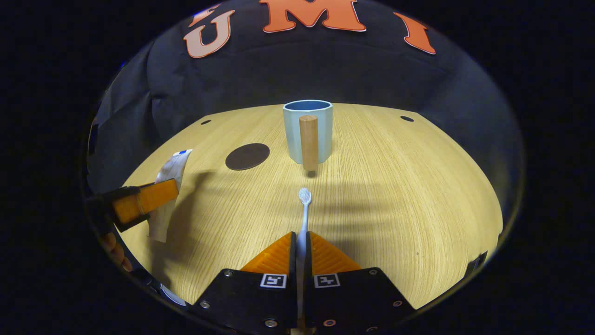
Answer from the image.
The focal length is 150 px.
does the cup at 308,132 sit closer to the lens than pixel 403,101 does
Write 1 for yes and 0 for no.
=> 1
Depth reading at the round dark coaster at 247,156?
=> 10.8 inches
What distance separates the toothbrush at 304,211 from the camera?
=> 6.6 inches
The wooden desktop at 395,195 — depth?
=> 6.8 inches
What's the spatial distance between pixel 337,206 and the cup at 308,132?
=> 4.1 inches
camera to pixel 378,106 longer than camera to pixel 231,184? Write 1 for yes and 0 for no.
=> 1
